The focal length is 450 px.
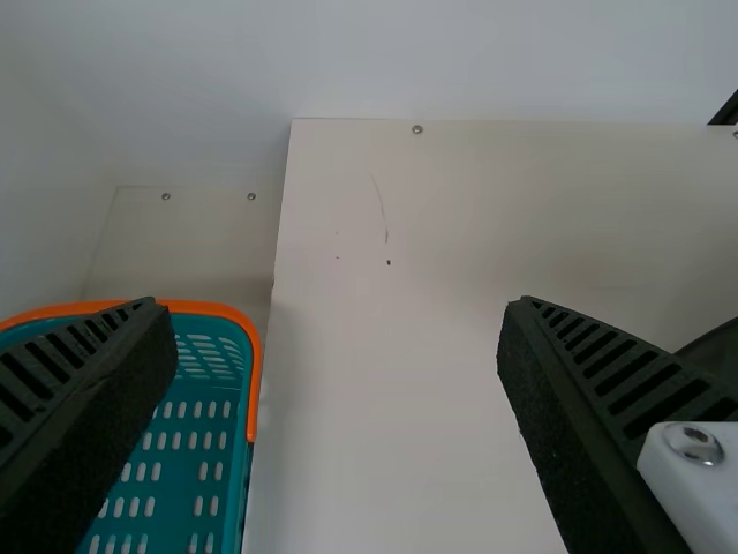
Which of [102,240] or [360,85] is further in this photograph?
[102,240]

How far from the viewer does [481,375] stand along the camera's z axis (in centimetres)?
45.4

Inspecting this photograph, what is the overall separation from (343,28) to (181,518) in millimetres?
582

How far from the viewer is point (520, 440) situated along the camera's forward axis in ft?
1.398

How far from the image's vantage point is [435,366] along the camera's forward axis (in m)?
0.458

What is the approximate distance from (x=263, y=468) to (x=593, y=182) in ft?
1.653

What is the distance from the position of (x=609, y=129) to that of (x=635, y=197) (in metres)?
0.113

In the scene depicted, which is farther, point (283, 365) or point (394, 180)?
point (394, 180)

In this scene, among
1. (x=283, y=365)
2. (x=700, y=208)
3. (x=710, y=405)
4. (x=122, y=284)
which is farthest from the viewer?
(x=122, y=284)

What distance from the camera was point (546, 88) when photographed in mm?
571

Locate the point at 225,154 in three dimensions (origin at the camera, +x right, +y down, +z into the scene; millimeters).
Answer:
(-219, -177, 684)

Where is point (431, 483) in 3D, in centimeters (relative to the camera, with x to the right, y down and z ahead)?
(5.8, 19.4, 40.8)

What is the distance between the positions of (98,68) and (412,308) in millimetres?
482

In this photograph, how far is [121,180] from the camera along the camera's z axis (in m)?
0.742

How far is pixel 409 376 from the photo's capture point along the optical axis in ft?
1.487

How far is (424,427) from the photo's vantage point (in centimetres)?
43.1

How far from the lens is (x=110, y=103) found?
597 millimetres

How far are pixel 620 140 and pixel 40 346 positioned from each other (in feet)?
2.223

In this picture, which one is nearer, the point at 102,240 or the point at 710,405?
the point at 710,405

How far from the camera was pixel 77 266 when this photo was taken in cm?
67.2

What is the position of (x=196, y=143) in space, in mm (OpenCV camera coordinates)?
(-256, -187, 665)

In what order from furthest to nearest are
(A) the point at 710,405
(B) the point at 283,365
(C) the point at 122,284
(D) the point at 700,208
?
(C) the point at 122,284 → (D) the point at 700,208 → (B) the point at 283,365 → (A) the point at 710,405

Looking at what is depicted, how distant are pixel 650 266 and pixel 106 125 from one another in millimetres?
734
